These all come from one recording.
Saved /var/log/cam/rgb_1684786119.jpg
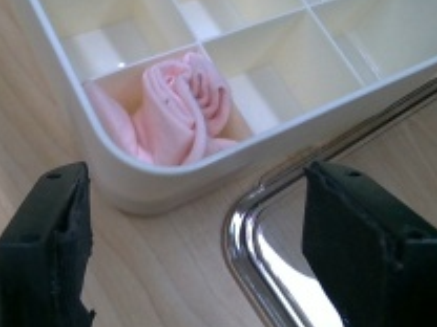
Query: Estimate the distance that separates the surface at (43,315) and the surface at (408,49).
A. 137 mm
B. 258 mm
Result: B
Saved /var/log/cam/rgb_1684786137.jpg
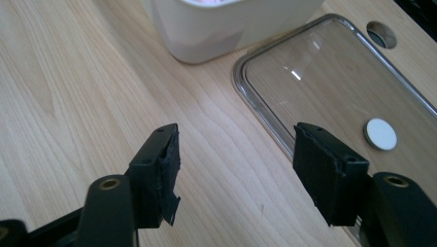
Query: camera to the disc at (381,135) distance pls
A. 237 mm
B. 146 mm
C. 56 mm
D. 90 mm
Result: A
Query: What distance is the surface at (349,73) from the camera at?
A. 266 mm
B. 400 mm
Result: A
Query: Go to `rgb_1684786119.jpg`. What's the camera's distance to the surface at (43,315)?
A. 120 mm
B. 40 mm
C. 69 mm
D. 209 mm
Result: C
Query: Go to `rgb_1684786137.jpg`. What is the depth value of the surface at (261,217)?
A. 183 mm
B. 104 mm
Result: A
